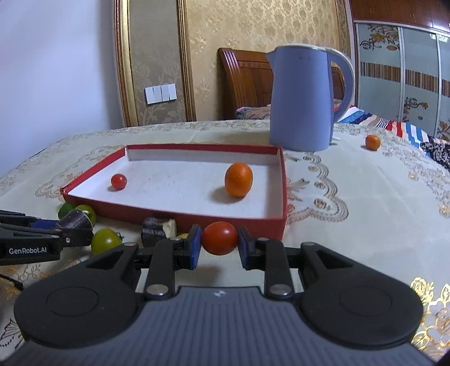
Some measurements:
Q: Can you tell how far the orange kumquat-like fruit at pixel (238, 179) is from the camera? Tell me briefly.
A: 262 mm.
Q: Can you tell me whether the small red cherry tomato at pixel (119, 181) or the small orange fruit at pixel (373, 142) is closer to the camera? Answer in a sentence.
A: The nearer one is the small red cherry tomato.
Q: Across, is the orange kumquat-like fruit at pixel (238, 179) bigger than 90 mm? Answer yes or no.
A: No.
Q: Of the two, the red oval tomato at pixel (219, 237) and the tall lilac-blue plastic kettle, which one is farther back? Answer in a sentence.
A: It would be the tall lilac-blue plastic kettle.
